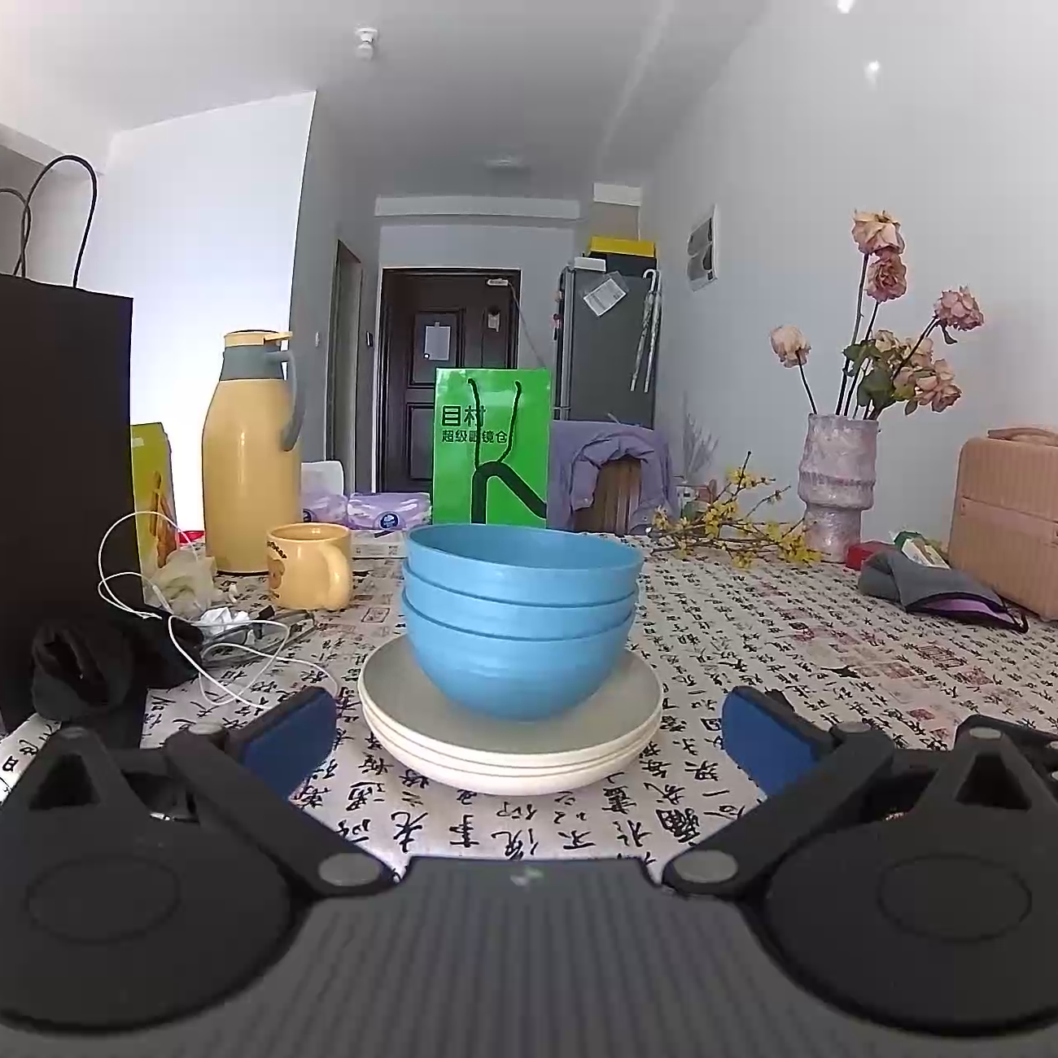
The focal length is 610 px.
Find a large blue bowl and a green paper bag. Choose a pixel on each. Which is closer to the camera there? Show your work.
Large blue bowl: at (503, 677), depth ~ 32.7 cm
Green paper bag: at (489, 413), depth ~ 88.4 cm
Depths: 32.7 < 88.4
Closer: large blue bowl
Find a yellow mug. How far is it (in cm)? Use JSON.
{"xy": [308, 556], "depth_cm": 59.7}
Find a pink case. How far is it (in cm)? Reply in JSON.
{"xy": [1041, 509], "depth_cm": 61.4}
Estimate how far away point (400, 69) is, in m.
2.347
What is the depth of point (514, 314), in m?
5.017
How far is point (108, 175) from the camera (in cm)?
246.8
